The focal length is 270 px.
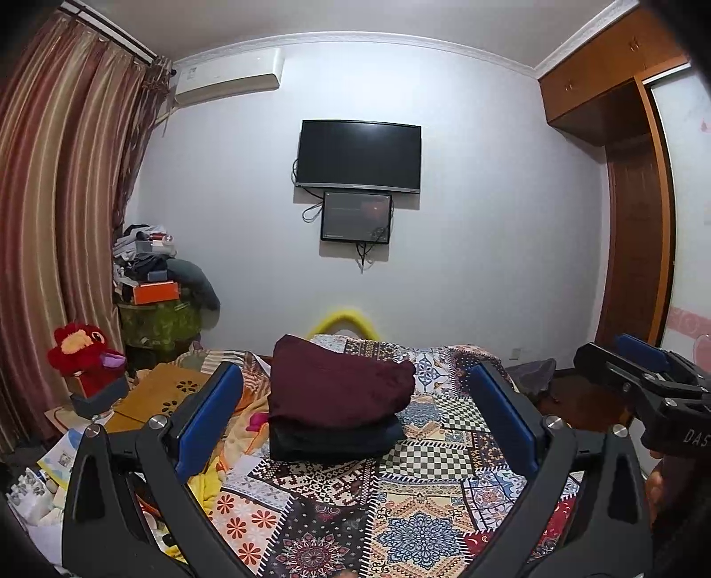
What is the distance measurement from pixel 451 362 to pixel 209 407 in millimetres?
916

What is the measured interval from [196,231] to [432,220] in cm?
153.0

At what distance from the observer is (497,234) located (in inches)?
62.77

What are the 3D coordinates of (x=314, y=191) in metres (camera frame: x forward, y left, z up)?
(1.546, 0.255, 0.571)

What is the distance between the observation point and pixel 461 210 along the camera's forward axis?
1.57m

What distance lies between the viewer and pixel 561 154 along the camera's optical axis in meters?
1.49

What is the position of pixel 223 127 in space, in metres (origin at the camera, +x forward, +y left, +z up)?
(1.461, 0.908, 1.086)

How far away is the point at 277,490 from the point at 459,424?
17.16 inches

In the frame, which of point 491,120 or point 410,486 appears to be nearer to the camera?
point 410,486

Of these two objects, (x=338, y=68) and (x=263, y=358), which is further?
(x=338, y=68)

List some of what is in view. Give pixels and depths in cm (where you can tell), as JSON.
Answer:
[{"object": "orange box", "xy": [155, 291], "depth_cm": 114.3}, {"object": "cardboard sheet", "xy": [164, 393], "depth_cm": 64.2}, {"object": "folded maroon garment", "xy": [337, 384], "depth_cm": 48.0}, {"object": "wardrobe", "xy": [639, 214]}, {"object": "red plush toy", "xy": [84, 351]}, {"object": "patchwork bedspread", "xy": [435, 480], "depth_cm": 41.3}]

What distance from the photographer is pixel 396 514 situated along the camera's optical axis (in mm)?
328

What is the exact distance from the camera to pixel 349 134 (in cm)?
143.2

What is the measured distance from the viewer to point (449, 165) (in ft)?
5.00

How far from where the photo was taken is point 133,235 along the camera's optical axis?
4.289 ft

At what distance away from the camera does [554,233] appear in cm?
159.0

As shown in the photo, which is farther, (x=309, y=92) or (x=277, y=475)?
(x=309, y=92)

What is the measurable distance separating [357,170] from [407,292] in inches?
31.01
